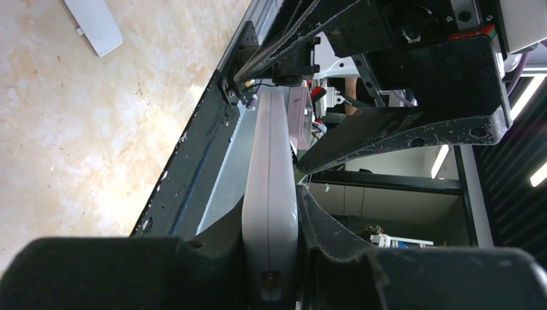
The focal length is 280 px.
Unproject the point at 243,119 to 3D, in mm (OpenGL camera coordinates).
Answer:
(-71, 74, -577)

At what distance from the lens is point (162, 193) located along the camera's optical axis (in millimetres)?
351

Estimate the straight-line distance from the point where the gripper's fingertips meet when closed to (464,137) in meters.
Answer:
0.114

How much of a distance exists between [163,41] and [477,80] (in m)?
0.324

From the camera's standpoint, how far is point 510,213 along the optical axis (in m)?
3.233

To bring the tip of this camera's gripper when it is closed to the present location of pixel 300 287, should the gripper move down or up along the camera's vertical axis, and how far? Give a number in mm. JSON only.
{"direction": "down", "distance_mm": 24}

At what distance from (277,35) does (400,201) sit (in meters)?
4.453

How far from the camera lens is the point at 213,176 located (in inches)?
18.56

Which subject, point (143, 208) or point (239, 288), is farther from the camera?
point (143, 208)

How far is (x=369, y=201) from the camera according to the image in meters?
4.264

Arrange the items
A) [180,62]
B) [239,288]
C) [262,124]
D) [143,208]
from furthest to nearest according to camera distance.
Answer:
[180,62], [143,208], [262,124], [239,288]

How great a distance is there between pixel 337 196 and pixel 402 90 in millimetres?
4255

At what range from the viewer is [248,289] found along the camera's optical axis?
0.292 feet

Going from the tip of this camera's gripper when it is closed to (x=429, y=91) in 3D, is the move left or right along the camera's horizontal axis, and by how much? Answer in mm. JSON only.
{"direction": "right", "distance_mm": 93}

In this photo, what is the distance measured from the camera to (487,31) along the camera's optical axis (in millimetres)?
131

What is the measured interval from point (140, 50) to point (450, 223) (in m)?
4.795

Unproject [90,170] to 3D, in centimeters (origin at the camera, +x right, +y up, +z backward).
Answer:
(-17.1, -1.4, -25.2)

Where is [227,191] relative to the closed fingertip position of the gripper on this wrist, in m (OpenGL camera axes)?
(-0.095, -0.049, -0.374)

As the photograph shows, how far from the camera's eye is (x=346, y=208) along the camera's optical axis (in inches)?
174.04

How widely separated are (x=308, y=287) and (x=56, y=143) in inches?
9.26

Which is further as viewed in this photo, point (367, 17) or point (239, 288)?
point (367, 17)

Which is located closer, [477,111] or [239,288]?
[239,288]

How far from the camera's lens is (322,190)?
170.85 inches

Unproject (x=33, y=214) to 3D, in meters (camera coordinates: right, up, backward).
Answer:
(-0.184, -0.045, -0.208)

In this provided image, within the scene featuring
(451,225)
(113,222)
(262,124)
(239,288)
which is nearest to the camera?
(239,288)

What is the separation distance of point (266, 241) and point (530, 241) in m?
3.936

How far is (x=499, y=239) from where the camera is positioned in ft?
10.954
